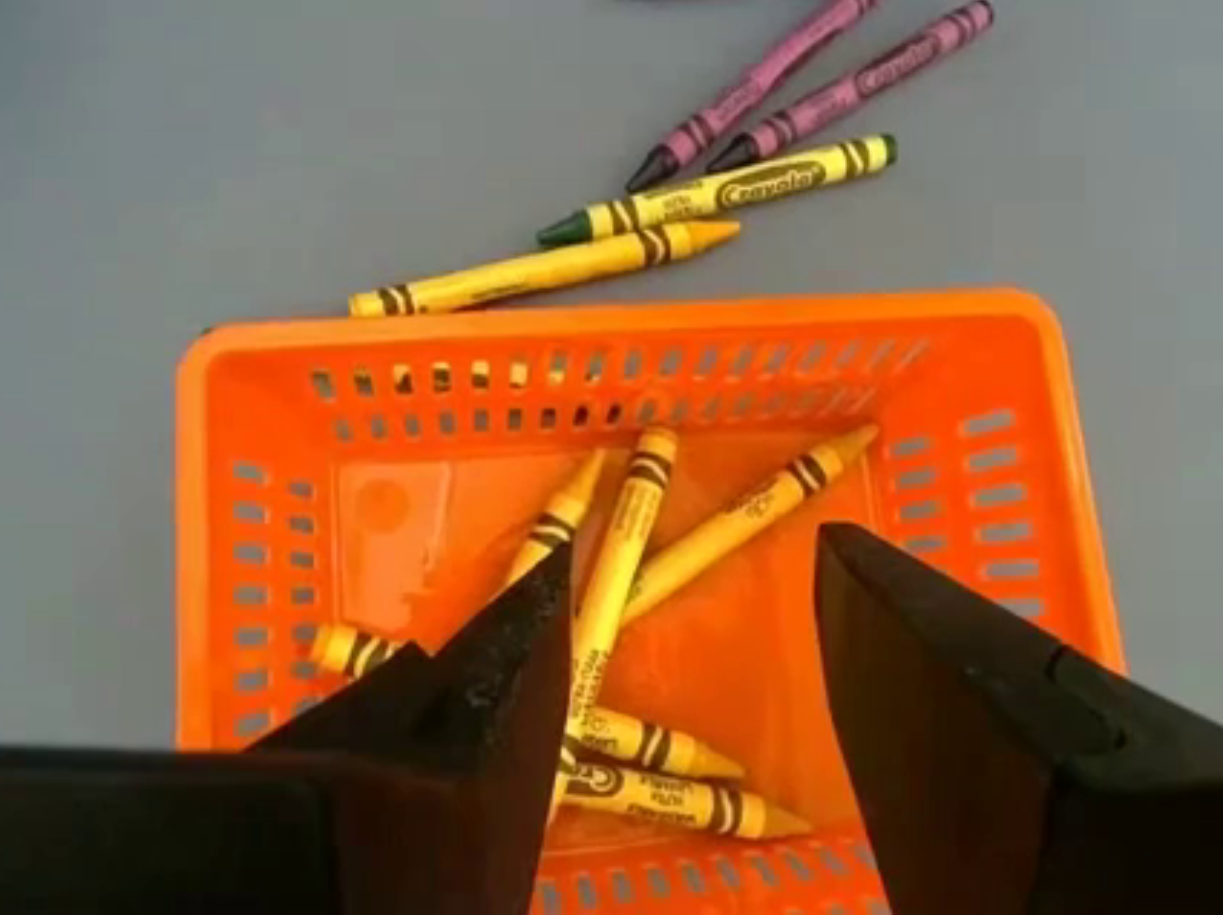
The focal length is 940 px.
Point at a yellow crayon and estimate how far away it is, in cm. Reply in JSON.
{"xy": [556, 269], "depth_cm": 21.1}
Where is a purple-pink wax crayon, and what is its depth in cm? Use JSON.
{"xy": [965, 24], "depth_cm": 24.0}
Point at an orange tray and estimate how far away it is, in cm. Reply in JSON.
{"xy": [384, 438], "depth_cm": 19.5}
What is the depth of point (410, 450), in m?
0.201
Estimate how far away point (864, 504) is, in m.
0.215
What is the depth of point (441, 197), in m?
0.219
